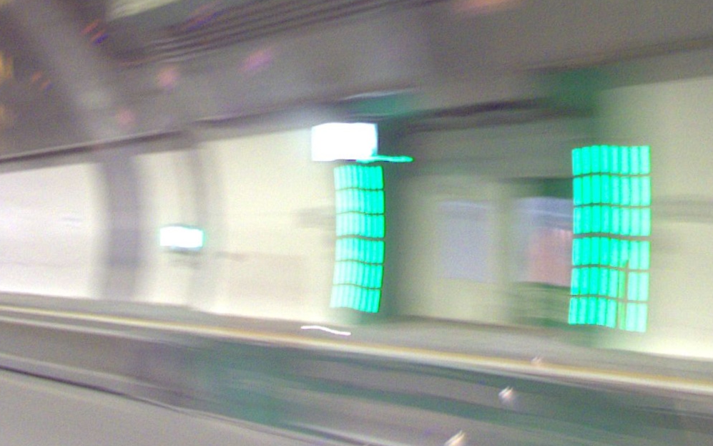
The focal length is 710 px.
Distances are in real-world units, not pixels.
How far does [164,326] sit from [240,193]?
2554 mm

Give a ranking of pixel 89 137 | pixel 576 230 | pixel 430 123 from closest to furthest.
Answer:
pixel 576 230
pixel 430 123
pixel 89 137

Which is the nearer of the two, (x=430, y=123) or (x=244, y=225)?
(x=430, y=123)

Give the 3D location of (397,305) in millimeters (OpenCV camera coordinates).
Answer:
(591, 1216, 11086)

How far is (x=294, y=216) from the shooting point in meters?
11.5

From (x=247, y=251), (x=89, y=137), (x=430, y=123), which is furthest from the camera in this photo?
(x=89, y=137)

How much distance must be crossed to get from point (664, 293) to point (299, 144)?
545 cm

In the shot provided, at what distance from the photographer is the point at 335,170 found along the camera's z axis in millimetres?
11038

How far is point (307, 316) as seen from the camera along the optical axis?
11.1m

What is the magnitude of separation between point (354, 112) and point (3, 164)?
35.2 feet

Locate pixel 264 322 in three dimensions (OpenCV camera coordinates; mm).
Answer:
(-1434, 1494, 10945)

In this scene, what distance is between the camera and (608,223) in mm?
10083

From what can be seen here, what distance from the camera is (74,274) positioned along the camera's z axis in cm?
1545

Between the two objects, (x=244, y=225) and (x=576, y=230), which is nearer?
(x=576, y=230)

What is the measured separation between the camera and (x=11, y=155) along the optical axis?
1642 cm

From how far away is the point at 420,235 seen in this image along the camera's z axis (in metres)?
11.5

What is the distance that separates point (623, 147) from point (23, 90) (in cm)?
1205

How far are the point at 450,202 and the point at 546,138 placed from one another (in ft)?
5.45

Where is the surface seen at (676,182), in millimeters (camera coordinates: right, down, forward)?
(3528, -433, 8591)

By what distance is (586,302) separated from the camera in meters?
10.2

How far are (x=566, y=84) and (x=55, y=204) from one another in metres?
11.9

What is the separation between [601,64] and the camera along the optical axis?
8721 millimetres

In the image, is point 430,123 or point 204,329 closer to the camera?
point 204,329
